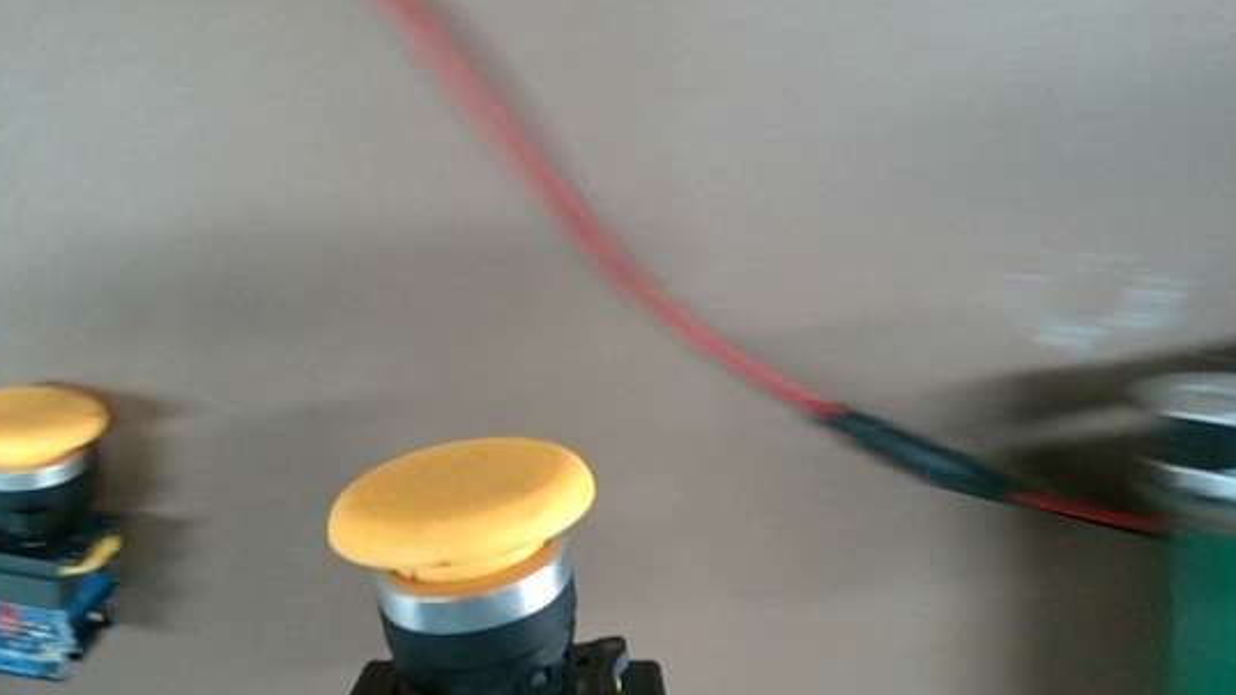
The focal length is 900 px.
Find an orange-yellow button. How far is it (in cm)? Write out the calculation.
Pixel: (461, 512)
Edge pixels: (329, 539), (592, 483)
Apparent size = sqrt((592 - 329)^2 + (539 - 483)^2) = 269 px
True size ≈ 4.0 cm
Depth = focal length * true size / apparent size = 900 * 4.0 / 269 = 13.4 cm
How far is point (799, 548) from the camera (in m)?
0.263
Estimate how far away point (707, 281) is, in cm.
24.1
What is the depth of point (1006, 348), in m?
0.244
